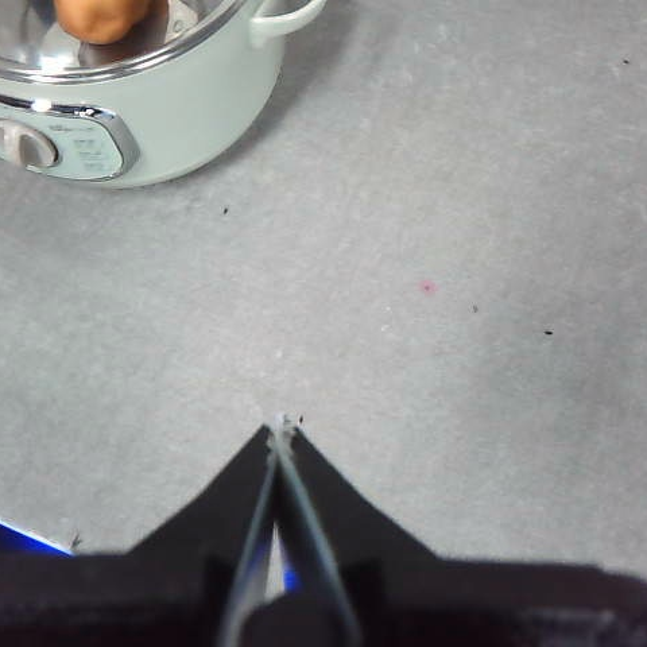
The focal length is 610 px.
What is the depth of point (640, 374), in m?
0.428
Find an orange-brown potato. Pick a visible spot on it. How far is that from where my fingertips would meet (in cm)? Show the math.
Where the fingertips would meet: pixel (283, 438), depth ≈ 13.4 cm
Orange-brown potato: pixel (95, 20), depth ≈ 38.1 cm
Forward = object depth - fingertip depth = 38.1 - 13.4 = 24.7 cm
Right of the fingertips ≈ -11.8 cm
Down from the fingertips ≈ -21.4 cm
Distance = √(forward² + right² + down²) = √(24.7² + (-11.8)² + (-21.4)²) = 34.7 cm
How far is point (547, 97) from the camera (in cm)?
48.9
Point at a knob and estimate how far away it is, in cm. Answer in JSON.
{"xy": [26, 147], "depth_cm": 36.5}
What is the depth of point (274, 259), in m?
0.448
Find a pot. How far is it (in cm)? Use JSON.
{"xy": [136, 111], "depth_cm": 35.6}
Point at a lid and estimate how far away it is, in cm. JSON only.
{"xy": [11, 39], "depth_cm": 42.0}
